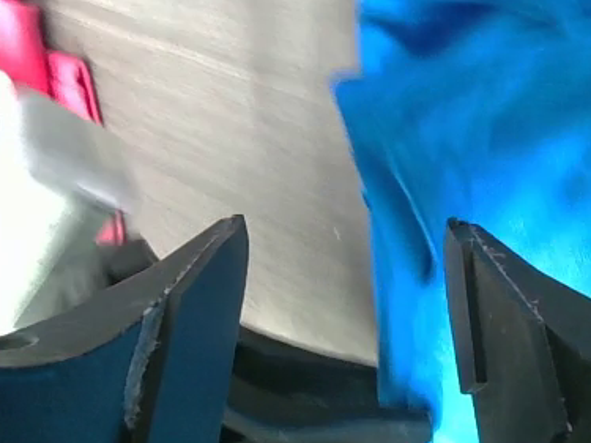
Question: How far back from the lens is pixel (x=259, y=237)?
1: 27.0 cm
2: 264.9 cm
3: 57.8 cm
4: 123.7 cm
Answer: 1

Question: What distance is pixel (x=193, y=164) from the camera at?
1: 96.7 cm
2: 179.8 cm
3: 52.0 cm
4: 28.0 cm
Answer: 4

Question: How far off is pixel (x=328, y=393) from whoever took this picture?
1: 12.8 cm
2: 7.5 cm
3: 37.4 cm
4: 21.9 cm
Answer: 4

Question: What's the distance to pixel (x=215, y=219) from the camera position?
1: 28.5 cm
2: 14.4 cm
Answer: 1

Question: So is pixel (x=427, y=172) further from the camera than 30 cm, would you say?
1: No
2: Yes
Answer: 1

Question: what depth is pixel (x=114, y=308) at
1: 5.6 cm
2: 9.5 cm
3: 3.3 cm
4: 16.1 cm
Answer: 2

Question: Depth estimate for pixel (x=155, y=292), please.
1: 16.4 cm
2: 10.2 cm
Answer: 2

